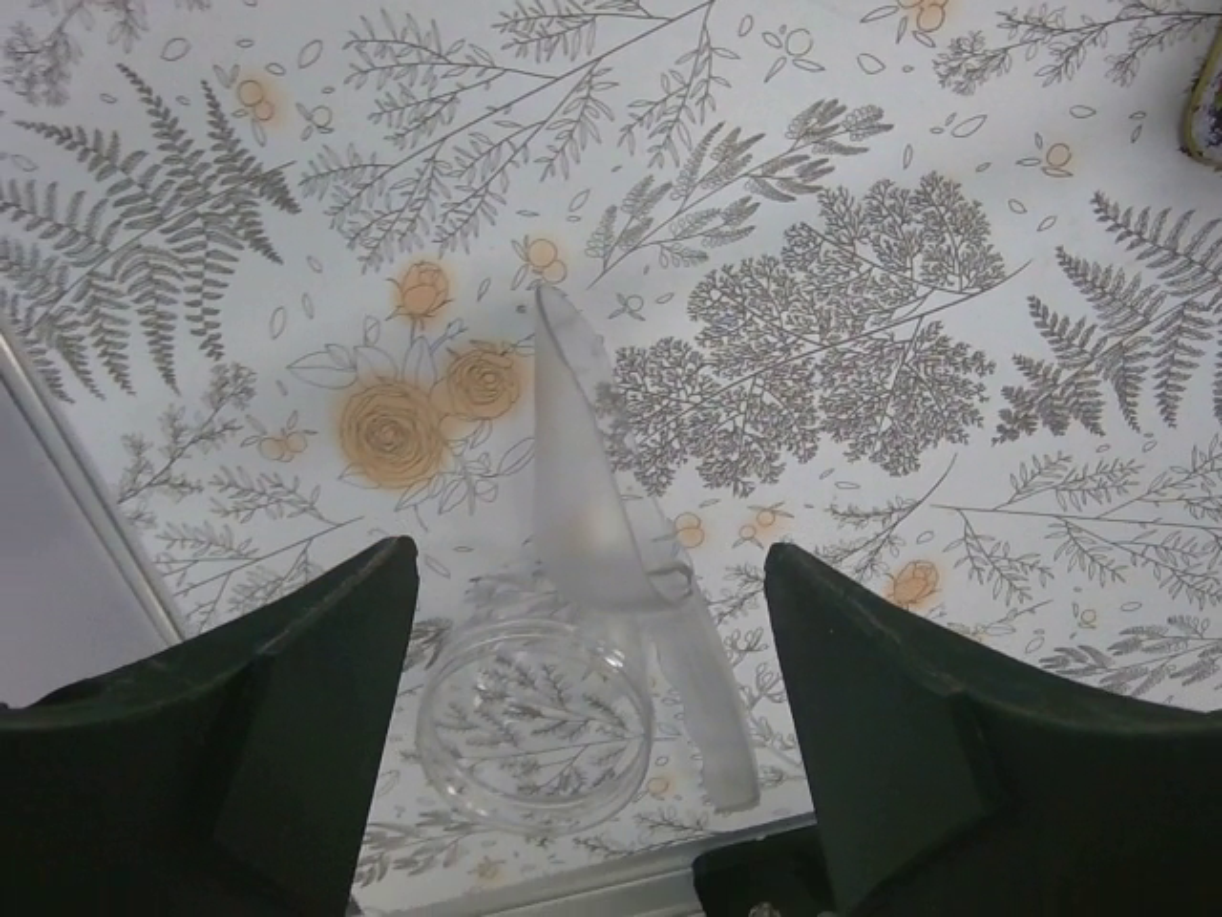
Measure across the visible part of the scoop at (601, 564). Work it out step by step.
True size ≈ 5.0 cm
Endpoints: (554, 584), (673, 536)
Apparent size = sqrt((673 - 554)^2 + (584 - 536)^2) = 128 px
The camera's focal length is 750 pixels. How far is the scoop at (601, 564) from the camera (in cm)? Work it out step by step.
Distance = focal length * true size / apparent size = 750 * 5.0 / 128 = 29.3 cm
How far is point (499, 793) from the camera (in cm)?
33.9
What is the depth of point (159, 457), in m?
0.29
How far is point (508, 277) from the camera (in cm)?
26.5
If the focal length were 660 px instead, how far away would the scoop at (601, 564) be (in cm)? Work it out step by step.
Distance = focal length * true size / apparent size = 660 * 5.0 / 128 = 25.8 cm
